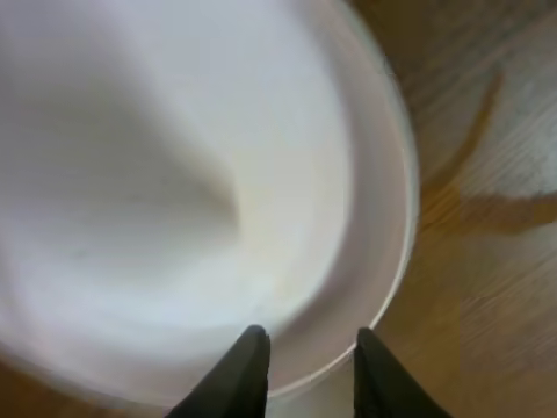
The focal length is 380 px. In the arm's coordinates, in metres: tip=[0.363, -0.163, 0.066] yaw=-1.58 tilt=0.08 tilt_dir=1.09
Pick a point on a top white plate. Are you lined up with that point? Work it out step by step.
Top white plate: pixel (137, 174)
Spot straight below the gripper: (319, 228)
Error right in the picture ≈ -0.075 m
Error up in the picture ≈ 0.021 m
Picture right, in the arm's axes = (cos(yaw), sin(yaw)) = (cos(-1.58), sin(-1.58)) = (-0.009, -1.000)
Picture up, in the arm's axes = (-sin(yaw), cos(yaw)) = (1.000, -0.009)
Move = error right * picture right + error up * picture up = -0.075 * (-0.009, -1.000) + 0.021 * (1.000, -0.009) = (0.022, 0.075) m
Target = tip + move = (0.363, -0.163) + (0.022, 0.075) = (0.385, -0.088) m
Length of the move = sqrt(0.022^2 + 0.075^2) = 0.078 m
Lined up (within 0.02 m)? 0.078 >= 0.02, so no
